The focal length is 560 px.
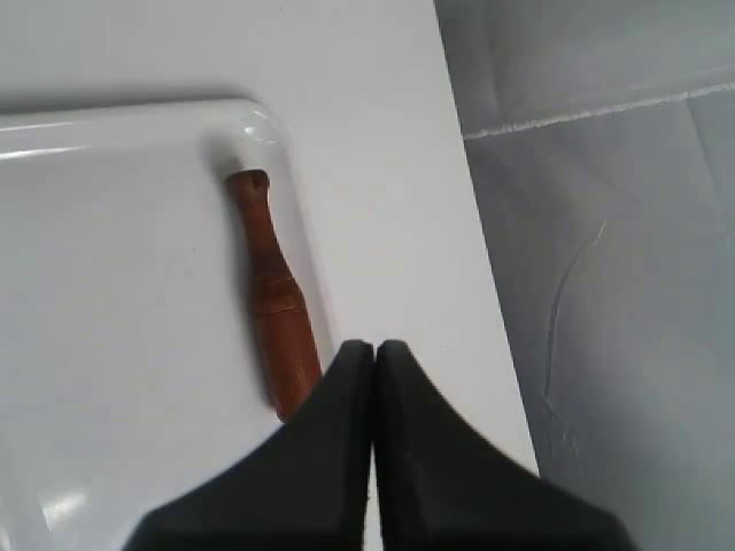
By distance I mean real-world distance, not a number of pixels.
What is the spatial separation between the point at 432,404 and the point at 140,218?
0.810 feet

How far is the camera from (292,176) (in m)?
0.362

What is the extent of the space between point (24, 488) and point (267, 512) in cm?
25.5

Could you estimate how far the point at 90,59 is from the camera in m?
0.284

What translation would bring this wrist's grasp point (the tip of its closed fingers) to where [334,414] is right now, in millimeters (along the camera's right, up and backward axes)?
(-6, 10, 36)

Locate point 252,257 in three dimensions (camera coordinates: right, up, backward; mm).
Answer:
(-66, -3, -327)

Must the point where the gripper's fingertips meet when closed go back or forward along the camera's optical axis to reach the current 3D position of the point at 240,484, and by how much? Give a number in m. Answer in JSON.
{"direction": "back", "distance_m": 0.057}

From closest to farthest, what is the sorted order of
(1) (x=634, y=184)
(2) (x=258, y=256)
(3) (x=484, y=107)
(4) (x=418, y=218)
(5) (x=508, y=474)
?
1. (5) (x=508, y=474)
2. (2) (x=258, y=256)
3. (4) (x=418, y=218)
4. (1) (x=634, y=184)
5. (3) (x=484, y=107)

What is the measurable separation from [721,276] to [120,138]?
1.563 feet

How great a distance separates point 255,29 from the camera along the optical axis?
0.352 m

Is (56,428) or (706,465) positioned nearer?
(56,428)

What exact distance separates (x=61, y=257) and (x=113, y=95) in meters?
0.086

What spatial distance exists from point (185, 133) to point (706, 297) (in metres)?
0.450

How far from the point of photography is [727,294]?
1.595 ft

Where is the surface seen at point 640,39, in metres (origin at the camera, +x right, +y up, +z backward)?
(0.222, 0.173, -0.464)

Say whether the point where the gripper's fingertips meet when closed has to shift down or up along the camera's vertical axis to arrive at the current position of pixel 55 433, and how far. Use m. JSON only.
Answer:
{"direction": "down", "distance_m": 0.050}

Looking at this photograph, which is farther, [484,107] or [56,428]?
[484,107]

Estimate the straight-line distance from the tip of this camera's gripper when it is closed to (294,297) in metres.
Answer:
0.209

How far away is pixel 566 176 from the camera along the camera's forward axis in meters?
0.557

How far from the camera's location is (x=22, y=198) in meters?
0.260

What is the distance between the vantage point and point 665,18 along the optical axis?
17.50 inches

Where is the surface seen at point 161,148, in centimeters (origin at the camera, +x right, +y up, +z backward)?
(-11.0, 5.6, -30.6)

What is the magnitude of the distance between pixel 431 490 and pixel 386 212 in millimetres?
364

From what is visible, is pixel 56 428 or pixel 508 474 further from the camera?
pixel 56 428

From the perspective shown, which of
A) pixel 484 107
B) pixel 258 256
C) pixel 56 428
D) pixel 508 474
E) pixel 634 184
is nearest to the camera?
pixel 508 474

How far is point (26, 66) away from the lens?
0.869ft

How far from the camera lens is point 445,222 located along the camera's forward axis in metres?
0.470
